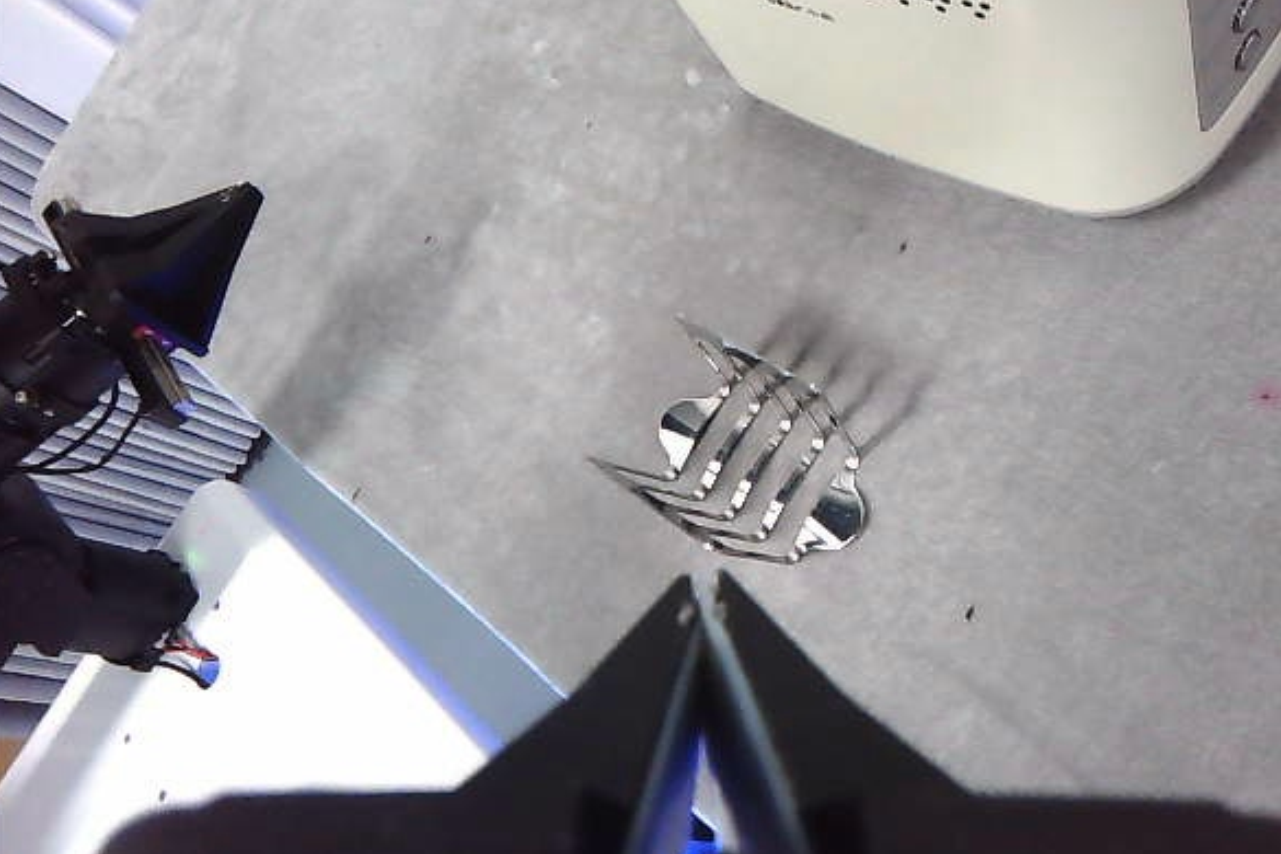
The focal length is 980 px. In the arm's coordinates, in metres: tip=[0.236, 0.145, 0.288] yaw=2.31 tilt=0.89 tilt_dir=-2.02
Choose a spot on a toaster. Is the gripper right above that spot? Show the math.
Toaster: pixel (973, 18)
Going straight down, the gripper lands at: (1025, 793)
Gap right in the picture ≈ 0.031 m (measured in the arm's xy plane; from this camera angle, the point appears left of the landing spot)
Gap up in the picture ≈ 0.208 m
Picture right, in the arm's axes = (cos(yaw), sin(yaw)) = (cos(2.31), sin(2.31)) = (-0.674, 0.739)
Picture up, in the arm's axes = (-sin(yaw), cos(yaw)) = (-0.739, -0.674)
Move = gap right · picture right + gap up · picture up = 0.031 · (-0.674, 0.739) + 0.208 · (-0.739, -0.674) = (-0.175, -0.117) m
Goal = tip + move = (0.236, 0.145) + (-0.175, -0.117) = (0.061, 0.028) m
Distance to move = √((-0.175)² + (-0.117)²) = 0.211 m
Lined up (within 0.02 m)? 0.211 ≥ 0.02, so no
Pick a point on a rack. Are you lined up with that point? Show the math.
Rack: pixel (752, 452)
Going straight down, the gripper lands at: (1025, 793)
Gap right in the picture ≈ -0.101 m
Gap up in the picture ≈ 0.146 m
Picture right, in the arm's axes = (cos(yaw), sin(yaw)) = (cos(2.31), sin(2.31)) = (-0.674, 0.739)
Picture up, in the arm's axes = (-sin(yaw), cos(yaw)) = (-0.739, -0.674)
Move = gap right · picture right + gap up · picture up = -0.101 · (-0.674, 0.739) + 0.146 · (-0.739, -0.674) = (-0.040, -0.173) m
Goal = tip + move = (0.236, 0.145) + (-0.040, -0.173) = (0.196, -0.028) m
Distance to move = √((-0.040)² + (-0.173)²) = 0.178 m
Lined up (within 0.02 m)? 0.178 ≥ 0.02, so no
